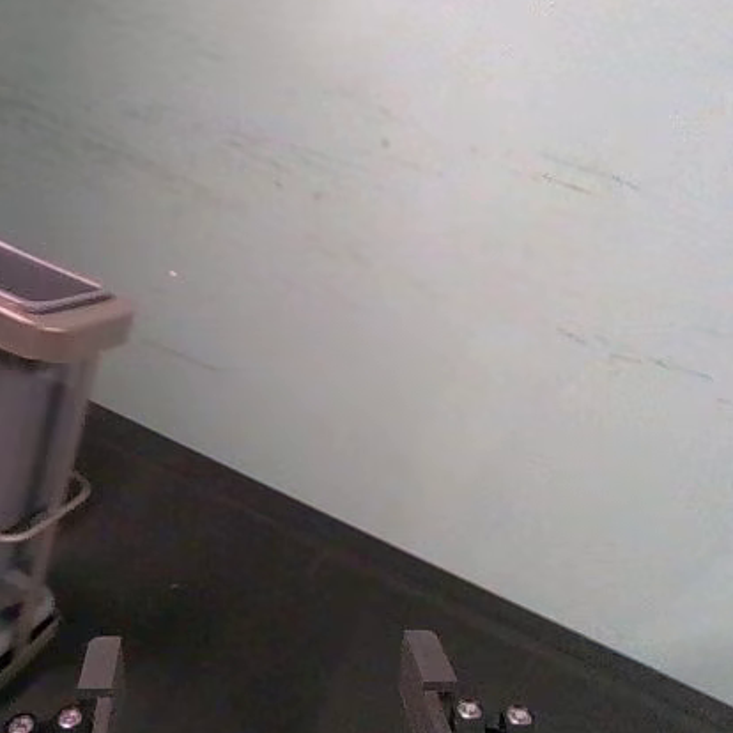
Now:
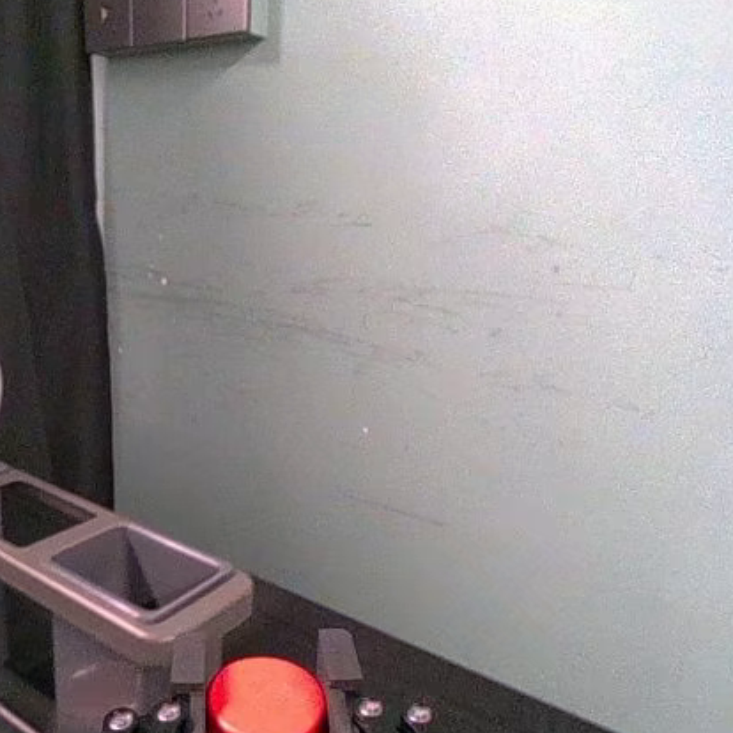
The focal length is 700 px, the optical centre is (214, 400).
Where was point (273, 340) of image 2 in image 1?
[92, 164]
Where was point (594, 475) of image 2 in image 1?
[375, 344]
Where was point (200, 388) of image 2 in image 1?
[0, 205]
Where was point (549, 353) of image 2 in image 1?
[362, 224]
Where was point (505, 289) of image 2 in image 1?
[336, 153]
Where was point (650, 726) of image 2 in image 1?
hidden
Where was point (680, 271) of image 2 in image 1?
[487, 167]
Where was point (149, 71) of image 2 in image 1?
out of view
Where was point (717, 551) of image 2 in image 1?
[458, 420]
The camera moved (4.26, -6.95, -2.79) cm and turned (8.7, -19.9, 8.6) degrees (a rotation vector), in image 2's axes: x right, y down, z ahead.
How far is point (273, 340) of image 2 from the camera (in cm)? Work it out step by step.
In image 1: (92, 164)
Lens distortion: small
With the camera's turn undone = (92, 164) rotated by (-8.7, 19.9, -8.6) degrees = (312, 281)
Parallax in y = 281 − 340 = -59 px
Pixels from centre = 281 − 400 = -119 px
Depth = (focal length × move down − pixels from centre × move ahead) ÷ parallax = (700 × (-6.95) − (-119) × (-2.79)) ÷ (-59) = (-4865 − 332.01) ÷ (-59) = -5197.01 ÷ (-59) = 88.1 cm
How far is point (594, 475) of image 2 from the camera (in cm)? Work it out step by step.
In image 1: (375, 344)
Lens distortion: small
With the camera's turn undone = (375, 344) rotated by (-8.7, 19.9, -8.6) degrees = (660, 403)
Parallax in y = 403 − 475 = -72 px
Pixels from centre = 403 − 400 = 3 px
Depth = (focal length × move down − pixels from centre × move ahead) ÷ parallax = (700 × (-6.95) − 3 × (-2.79)) ÷ (-72) = (-4865 − (-8.37)) ÷ (-72) = -4856.63 ÷ (-72) = 67.5 cm
